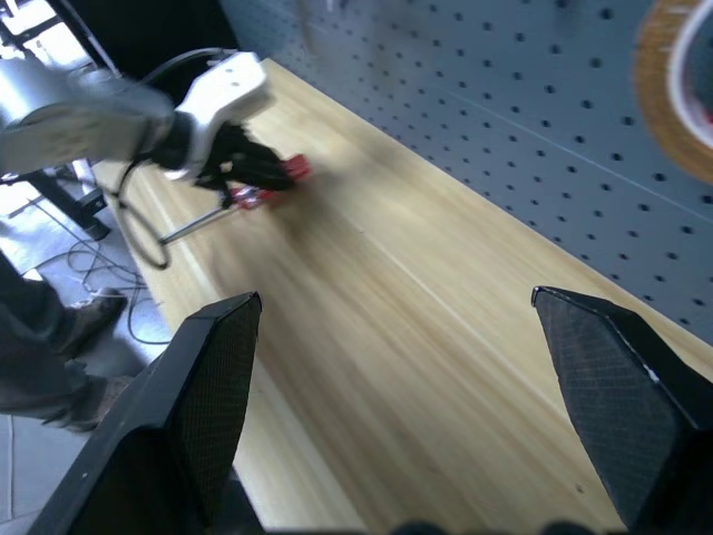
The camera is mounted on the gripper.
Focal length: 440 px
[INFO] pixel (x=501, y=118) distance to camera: 12 inches
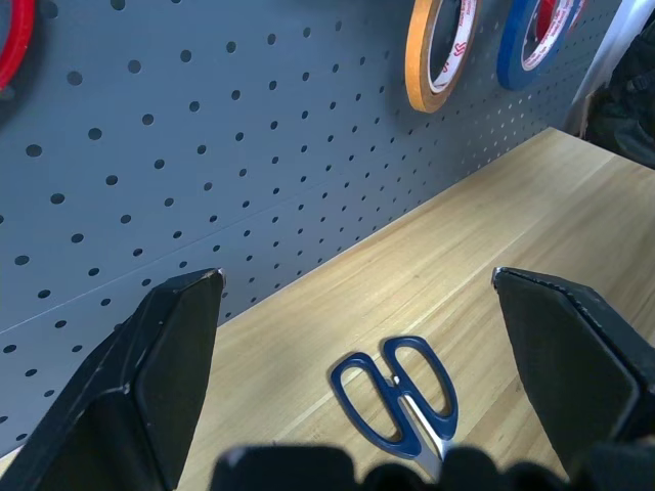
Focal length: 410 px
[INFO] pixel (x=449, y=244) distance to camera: 16 inches
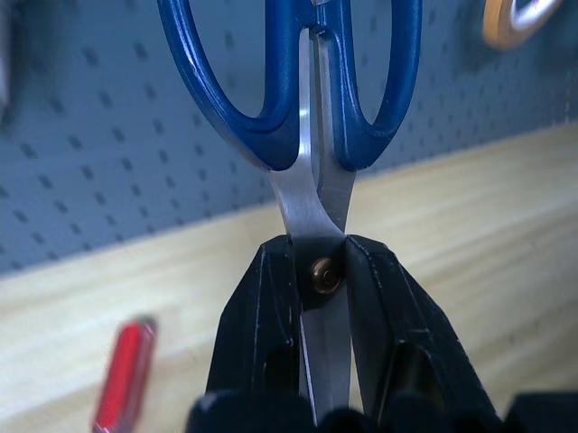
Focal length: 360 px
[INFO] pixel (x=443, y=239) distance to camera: 13 inches
